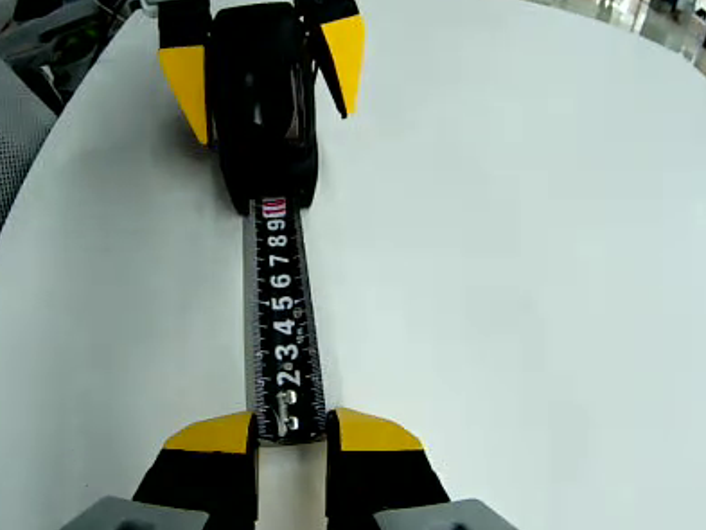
Measure the black tape measure case @ (263, 112) to the point at (547, 336), straight line. (in metres) Digits only.
0.163
depth from camera for the black tape measure case @ (263, 112)
(in metres) Digits only.
0.149
From where this photo was taken, how far away is the point at (435, 40)? (in metres) Digits only.
0.314
